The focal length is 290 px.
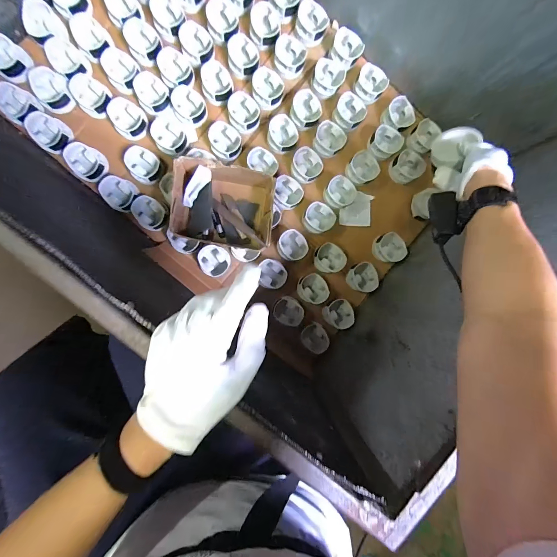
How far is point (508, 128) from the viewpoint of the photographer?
656 millimetres

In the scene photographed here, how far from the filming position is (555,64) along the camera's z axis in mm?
510

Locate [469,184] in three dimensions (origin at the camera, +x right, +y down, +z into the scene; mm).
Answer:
(273, -134, 412)

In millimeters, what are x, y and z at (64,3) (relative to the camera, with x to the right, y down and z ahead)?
(-474, -608, 638)

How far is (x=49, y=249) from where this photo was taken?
10.84 inches

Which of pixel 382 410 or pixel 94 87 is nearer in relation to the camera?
pixel 382 410

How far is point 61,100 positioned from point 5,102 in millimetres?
113

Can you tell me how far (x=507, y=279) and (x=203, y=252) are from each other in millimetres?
597

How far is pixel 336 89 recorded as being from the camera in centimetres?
71.4

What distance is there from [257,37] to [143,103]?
31.8cm

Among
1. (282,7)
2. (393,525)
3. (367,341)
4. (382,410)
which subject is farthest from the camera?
(282,7)

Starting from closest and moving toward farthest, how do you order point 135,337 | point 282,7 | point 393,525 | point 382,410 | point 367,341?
point 135,337, point 393,525, point 382,410, point 367,341, point 282,7

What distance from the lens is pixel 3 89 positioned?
0.633 metres

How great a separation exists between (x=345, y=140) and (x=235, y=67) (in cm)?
31.8

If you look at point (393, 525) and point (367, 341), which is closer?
point (393, 525)

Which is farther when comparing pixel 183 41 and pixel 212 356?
pixel 183 41

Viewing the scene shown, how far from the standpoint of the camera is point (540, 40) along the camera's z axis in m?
0.494

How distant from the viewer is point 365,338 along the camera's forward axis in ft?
2.074

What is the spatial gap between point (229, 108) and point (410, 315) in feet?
2.064

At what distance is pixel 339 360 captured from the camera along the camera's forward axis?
2.038 feet

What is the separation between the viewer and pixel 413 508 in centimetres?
32.3

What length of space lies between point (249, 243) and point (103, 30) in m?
0.587

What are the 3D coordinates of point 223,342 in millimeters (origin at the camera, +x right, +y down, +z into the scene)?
(-47, 55, 246)
